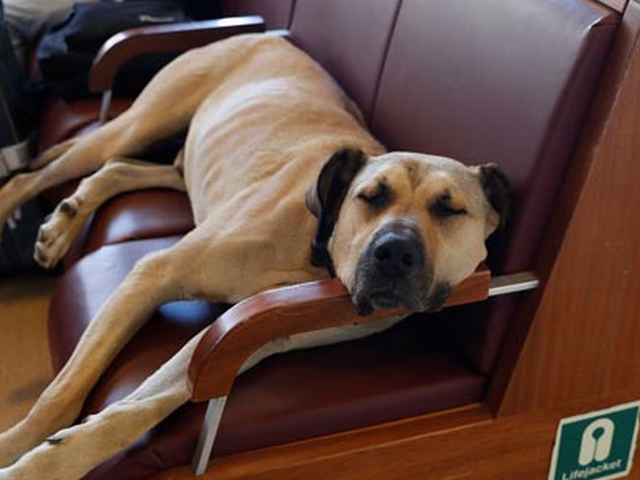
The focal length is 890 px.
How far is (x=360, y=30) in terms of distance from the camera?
2121 millimetres

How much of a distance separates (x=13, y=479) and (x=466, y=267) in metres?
0.77

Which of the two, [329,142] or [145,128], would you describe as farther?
[145,128]

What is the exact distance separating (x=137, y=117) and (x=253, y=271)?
0.91 metres

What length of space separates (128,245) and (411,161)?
2.53 ft

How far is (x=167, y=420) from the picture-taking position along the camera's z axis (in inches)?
57.5

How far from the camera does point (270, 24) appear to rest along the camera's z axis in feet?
9.05

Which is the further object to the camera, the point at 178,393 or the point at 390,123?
the point at 390,123

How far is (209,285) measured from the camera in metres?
1.69

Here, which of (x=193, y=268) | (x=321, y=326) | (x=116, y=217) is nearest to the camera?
(x=321, y=326)

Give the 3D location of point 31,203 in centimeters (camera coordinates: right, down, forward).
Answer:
(-85, -11, 270)

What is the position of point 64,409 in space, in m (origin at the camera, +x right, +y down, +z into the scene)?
(-0.44, 0.29, 1.56)

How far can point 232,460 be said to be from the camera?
1428mm

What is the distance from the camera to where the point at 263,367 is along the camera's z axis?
1.54m

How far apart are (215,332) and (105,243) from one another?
2.60ft

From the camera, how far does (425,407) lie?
1521 millimetres

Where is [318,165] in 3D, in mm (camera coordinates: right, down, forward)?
(-2, -146, 1769)

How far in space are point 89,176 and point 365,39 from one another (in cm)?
79

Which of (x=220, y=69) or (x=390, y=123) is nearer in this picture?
(x=390, y=123)

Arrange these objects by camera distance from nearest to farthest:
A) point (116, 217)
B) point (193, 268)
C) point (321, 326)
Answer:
1. point (321, 326)
2. point (193, 268)
3. point (116, 217)

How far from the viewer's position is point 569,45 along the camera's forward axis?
1351mm

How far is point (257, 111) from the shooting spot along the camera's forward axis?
2060mm

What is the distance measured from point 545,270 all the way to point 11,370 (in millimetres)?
1607
